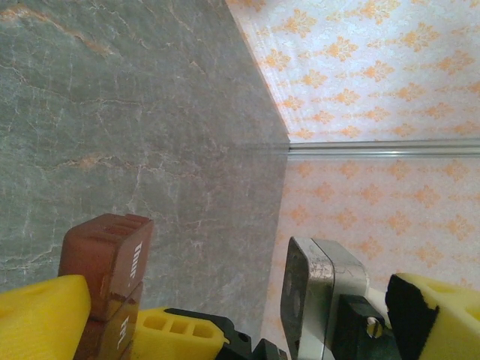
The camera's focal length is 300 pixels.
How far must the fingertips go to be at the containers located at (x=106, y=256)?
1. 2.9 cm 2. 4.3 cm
2. 4.3 cm
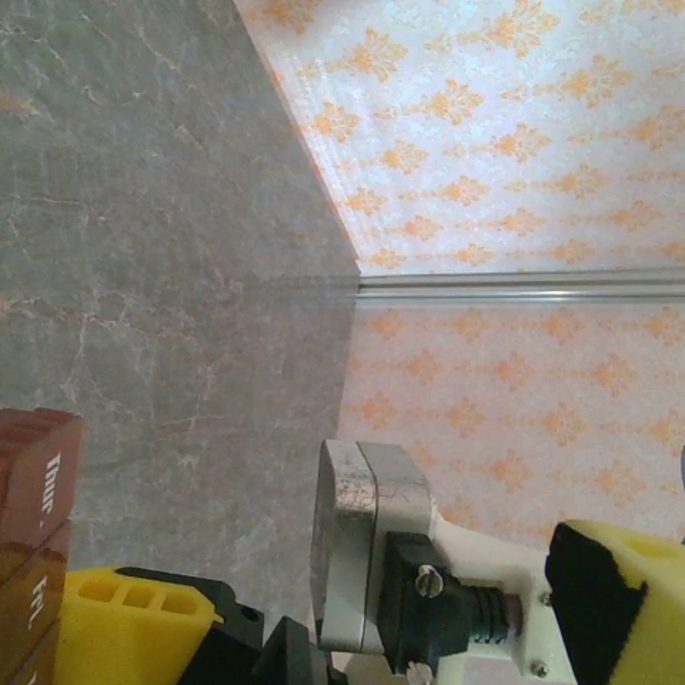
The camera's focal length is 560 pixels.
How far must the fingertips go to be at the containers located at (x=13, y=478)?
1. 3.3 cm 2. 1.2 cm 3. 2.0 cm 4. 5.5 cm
4. 5.5 cm
